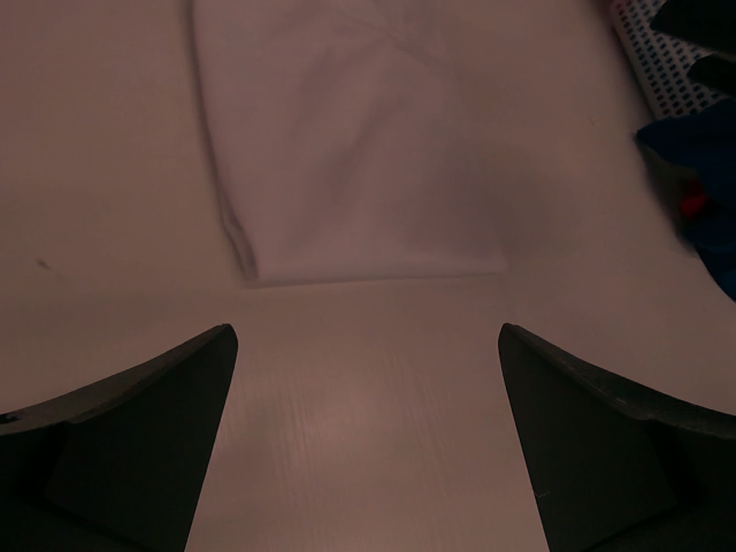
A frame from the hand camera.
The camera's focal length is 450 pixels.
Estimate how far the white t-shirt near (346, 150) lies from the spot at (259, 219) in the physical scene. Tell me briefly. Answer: It's about 9.6 centimeters.
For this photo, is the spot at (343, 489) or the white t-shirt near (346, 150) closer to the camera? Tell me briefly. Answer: Pretty sure it's the spot at (343, 489).
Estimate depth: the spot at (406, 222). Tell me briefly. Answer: About 33.0 centimeters from the camera.
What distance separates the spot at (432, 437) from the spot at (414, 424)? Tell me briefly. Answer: Approximately 1.5 centimeters.
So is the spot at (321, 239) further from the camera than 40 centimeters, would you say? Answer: nope
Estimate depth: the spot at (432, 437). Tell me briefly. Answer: Estimated at 28.6 centimeters.
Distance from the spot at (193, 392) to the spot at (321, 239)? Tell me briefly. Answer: ~16.9 centimeters
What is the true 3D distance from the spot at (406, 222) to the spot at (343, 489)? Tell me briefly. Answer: It's about 18.3 centimeters.
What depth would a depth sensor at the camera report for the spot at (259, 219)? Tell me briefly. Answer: About 26.4 centimeters from the camera.
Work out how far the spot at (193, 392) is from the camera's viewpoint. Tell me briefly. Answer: The camera is 11.5 centimeters from the spot at (193, 392).
